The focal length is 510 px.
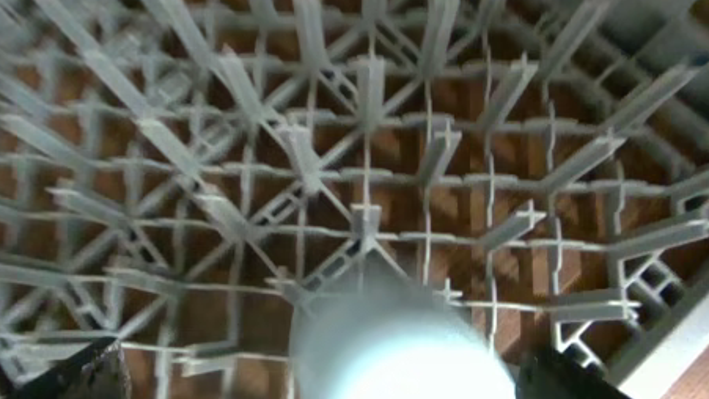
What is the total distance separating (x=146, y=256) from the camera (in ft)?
1.04

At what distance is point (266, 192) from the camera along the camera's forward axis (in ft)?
1.08

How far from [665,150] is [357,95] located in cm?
20.2

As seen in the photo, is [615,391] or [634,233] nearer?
[615,391]

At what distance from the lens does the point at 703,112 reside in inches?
13.58

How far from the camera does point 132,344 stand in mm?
301

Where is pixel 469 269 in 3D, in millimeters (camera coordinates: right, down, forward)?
(70, 43, 323)

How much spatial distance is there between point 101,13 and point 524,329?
363 mm

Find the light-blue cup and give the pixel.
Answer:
[406, 379]

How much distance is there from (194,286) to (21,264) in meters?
0.11

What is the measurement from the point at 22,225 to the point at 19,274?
0.04 meters

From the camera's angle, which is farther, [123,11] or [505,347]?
[123,11]

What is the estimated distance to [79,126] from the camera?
34.1 centimetres

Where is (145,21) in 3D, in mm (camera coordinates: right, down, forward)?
(-154, -131, 359)

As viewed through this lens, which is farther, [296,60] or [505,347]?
[296,60]

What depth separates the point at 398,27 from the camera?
35.0cm

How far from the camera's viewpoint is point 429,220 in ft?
1.08

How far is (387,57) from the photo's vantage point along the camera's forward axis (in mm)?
350
